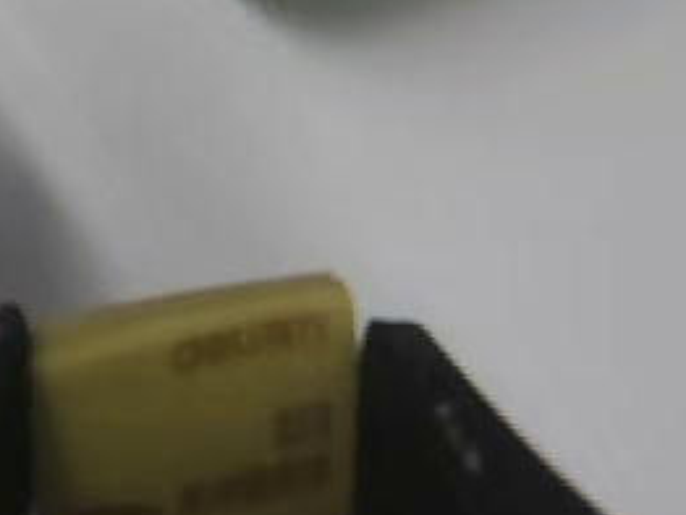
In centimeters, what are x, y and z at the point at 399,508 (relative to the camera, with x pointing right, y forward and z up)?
(0.4, 10.3, -1.9)

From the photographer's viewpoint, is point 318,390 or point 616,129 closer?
point 318,390

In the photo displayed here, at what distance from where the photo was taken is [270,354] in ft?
0.365

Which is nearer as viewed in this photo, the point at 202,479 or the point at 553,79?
the point at 202,479

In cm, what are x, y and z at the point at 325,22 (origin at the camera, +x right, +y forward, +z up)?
(-0.3, 29.0, 5.3)

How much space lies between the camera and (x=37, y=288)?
0.264m

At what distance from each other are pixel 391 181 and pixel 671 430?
0.074 m

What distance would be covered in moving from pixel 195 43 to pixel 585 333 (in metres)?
0.103

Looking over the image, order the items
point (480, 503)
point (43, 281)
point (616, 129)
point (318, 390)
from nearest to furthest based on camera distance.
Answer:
point (480, 503)
point (318, 390)
point (43, 281)
point (616, 129)

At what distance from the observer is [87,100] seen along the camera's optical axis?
0.275 metres

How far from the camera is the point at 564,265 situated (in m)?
0.286

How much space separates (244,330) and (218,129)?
174 millimetres

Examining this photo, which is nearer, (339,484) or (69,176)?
(339,484)

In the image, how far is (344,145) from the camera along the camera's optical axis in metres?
0.283

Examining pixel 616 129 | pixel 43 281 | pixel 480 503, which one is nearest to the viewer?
pixel 480 503

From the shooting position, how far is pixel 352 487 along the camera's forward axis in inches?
4.72

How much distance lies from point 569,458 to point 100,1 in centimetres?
13.7

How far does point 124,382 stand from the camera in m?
0.108

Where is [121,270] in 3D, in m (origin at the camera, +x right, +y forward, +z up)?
(-0.046, 0.268, -0.003)

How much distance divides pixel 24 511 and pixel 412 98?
0.633ft

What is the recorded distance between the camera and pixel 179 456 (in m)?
0.113

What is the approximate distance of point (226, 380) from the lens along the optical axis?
111mm

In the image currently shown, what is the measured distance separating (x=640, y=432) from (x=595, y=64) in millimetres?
80
